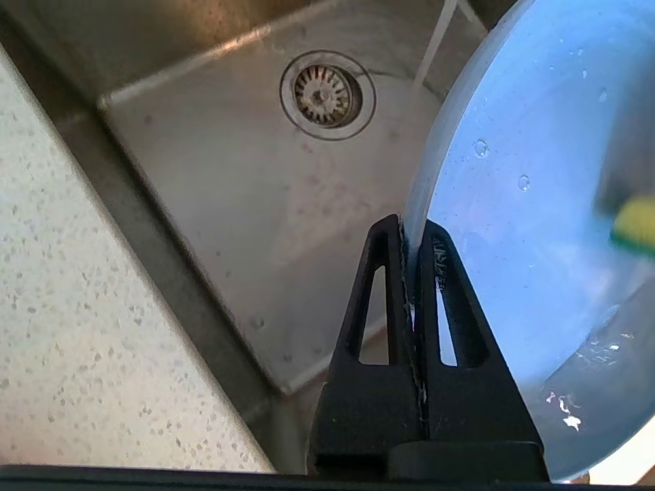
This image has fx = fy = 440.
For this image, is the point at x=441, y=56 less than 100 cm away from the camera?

Yes.

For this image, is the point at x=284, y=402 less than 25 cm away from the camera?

No.

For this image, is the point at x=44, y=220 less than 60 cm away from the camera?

Yes.

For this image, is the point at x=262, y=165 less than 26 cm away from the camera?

No.

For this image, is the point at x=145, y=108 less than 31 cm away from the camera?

No.

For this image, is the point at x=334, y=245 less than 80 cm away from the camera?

Yes.

